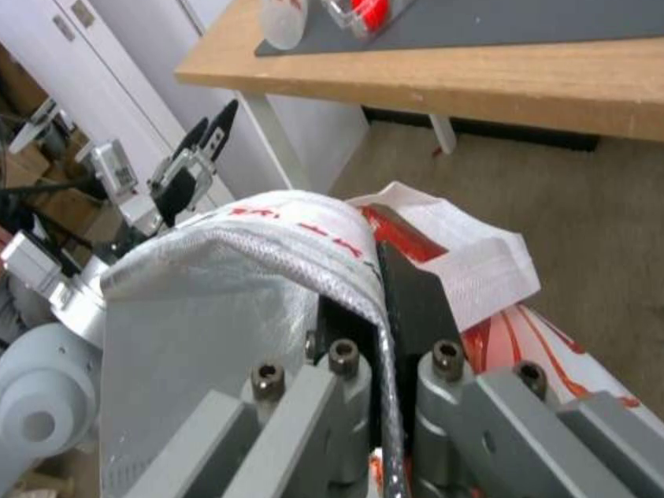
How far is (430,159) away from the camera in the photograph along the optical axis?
4.501ft

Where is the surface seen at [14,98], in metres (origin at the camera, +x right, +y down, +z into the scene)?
(-2.759, -0.980, 3.343)

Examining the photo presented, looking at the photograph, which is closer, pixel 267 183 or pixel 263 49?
pixel 263 49

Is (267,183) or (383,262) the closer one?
(383,262)

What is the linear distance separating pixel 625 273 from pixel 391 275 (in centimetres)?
96.9

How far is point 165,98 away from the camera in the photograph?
1.191 meters

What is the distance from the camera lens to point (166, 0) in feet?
3.664

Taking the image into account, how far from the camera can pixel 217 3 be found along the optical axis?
1208 mm

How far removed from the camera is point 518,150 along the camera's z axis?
1.175 metres

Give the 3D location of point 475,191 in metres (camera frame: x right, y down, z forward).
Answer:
(0.450, -0.134, 1.190)

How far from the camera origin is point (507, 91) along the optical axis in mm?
253

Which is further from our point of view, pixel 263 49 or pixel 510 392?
pixel 263 49

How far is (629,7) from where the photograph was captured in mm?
231

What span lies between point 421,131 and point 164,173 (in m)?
1.235

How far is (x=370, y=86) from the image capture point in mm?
360

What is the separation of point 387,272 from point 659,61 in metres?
0.195

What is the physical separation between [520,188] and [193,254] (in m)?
1.142
